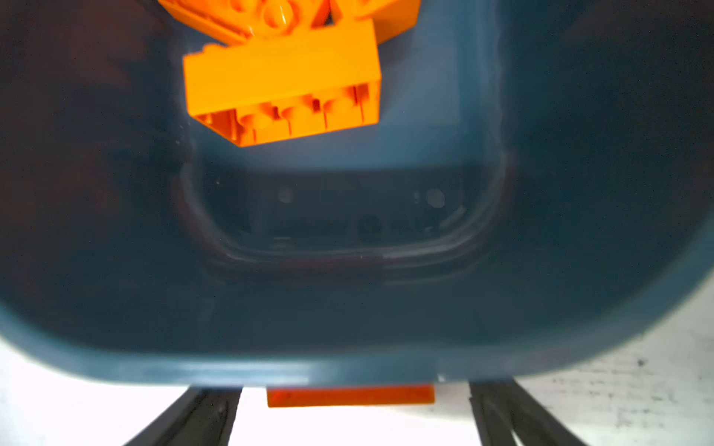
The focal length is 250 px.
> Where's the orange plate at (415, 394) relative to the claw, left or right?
Right.
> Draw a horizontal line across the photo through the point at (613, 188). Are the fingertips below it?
Yes.
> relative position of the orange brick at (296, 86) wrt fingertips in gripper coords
Left 1.8 centimeters, up 8.7 centimeters, forward 2.8 centimeters.
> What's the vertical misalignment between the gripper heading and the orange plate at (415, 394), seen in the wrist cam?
Down 1.0 centimeters.
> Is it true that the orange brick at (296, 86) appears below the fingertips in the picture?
No.
